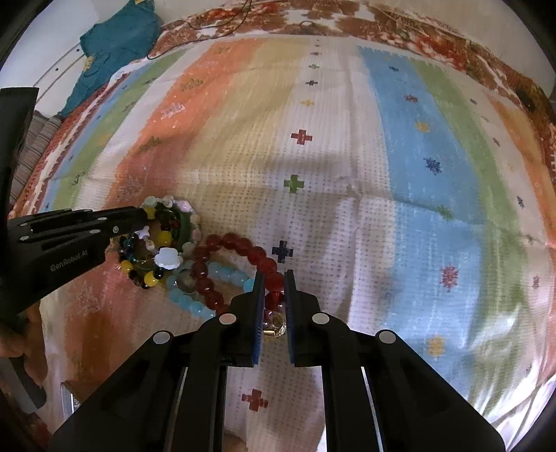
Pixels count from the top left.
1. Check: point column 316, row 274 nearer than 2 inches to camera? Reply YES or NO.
NO.
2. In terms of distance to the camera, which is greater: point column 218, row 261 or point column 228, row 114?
Point column 228, row 114.
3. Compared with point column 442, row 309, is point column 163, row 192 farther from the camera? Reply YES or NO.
YES.
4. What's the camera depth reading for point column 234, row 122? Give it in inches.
Around 8.4 inches.
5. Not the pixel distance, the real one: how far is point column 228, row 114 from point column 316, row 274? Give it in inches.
Around 7.9 inches.
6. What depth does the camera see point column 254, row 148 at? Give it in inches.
Around 7.6 inches.
